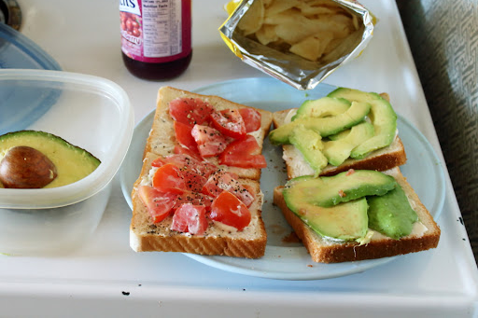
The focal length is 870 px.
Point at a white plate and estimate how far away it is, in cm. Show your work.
Location: (274, 175)
Edges: (125, 159), (442, 203)
Span in the image = √((442 - 125)² + (203 - 159)²) = 320 px
Real span ≈ 25.6 cm
Distance = focal length × real span / span in the image = 870 × 25.6 / 320 = 69.6 cm
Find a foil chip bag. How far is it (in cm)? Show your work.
Location: (297, 30)
Edges: (220, 26), (372, 34)
Span in the image = √((372 - 220)² + (34 - 26)²) = 152 px
Real span ≈ 14.4 cm
Distance = focal length × real span / span in the image = 870 × 14.4 / 152 = 82.4 cm
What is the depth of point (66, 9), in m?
0.894
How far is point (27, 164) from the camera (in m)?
0.641
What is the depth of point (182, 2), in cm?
74.9
